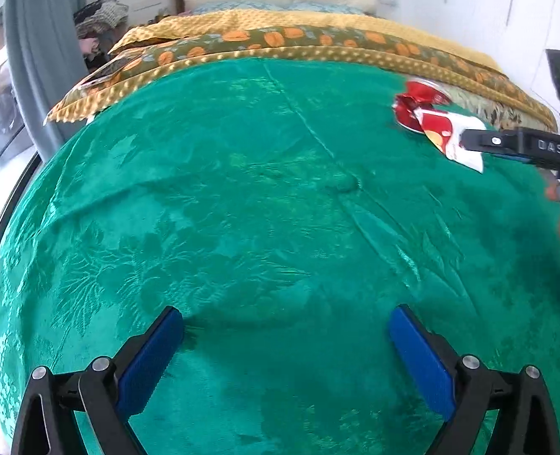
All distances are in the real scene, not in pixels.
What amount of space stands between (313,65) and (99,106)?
37.8 centimetres

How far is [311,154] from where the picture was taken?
191 mm

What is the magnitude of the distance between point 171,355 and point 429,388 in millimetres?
101

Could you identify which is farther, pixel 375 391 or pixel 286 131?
pixel 286 131

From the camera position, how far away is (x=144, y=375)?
68 millimetres

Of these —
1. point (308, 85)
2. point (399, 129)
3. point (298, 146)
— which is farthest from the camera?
point (308, 85)

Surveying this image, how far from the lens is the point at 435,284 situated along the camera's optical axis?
0.120m

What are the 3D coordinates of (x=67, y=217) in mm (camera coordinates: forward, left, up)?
(147, 162, 10)

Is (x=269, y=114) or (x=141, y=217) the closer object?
(x=141, y=217)

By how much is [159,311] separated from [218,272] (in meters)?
0.037

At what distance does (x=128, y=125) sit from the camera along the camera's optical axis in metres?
0.235

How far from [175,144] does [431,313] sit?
225 mm

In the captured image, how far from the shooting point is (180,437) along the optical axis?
7.5 cm

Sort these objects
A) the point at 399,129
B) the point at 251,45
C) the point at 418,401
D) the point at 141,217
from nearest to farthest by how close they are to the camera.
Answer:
the point at 418,401 < the point at 141,217 < the point at 399,129 < the point at 251,45

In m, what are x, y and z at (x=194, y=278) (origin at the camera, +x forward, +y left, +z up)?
(0.125, 0.044, -0.026)

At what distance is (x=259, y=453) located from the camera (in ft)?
0.241

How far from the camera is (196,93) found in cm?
27.5

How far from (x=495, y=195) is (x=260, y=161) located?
21.9 centimetres

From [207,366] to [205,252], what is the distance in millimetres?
61

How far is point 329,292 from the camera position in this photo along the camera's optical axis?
0.121 metres

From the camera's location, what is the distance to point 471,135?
161 mm

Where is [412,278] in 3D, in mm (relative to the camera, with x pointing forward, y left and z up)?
(124, -71, -27)

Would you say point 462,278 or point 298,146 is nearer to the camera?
point 462,278
